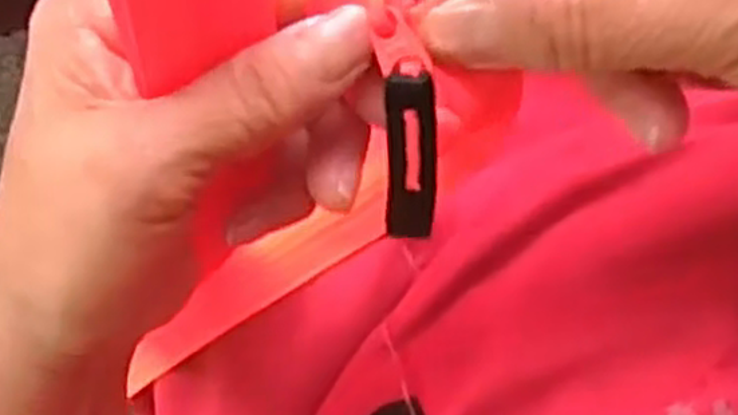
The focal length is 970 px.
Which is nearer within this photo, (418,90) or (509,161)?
(418,90)

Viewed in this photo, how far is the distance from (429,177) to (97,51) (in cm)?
8.1

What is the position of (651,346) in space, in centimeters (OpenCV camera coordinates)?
(7.2, 3.5, 25.9)

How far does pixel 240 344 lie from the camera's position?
353mm

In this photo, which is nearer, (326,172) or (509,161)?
(326,172)

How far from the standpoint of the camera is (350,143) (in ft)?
0.759

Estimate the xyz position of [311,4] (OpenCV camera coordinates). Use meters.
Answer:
(-0.013, -0.046, 0.217)

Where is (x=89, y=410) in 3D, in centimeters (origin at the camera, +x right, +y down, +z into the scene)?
(-7.5, 5.4, 25.3)

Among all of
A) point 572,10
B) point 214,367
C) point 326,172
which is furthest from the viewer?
point 214,367

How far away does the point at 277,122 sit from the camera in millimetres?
208

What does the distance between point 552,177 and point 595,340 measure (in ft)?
0.219

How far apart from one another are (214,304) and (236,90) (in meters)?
0.171

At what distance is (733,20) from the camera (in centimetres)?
18.7

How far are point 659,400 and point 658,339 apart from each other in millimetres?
18

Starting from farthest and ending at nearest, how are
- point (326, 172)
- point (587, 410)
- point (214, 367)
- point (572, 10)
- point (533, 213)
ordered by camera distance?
point (214, 367)
point (533, 213)
point (587, 410)
point (326, 172)
point (572, 10)

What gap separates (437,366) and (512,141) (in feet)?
0.270

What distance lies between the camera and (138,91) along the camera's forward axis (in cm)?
21.6

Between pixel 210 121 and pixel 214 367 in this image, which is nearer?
pixel 210 121

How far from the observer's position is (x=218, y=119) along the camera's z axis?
20.4cm

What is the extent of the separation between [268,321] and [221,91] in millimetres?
156

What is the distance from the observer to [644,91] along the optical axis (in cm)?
21.0

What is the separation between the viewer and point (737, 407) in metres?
0.240

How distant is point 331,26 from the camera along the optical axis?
8.34 inches
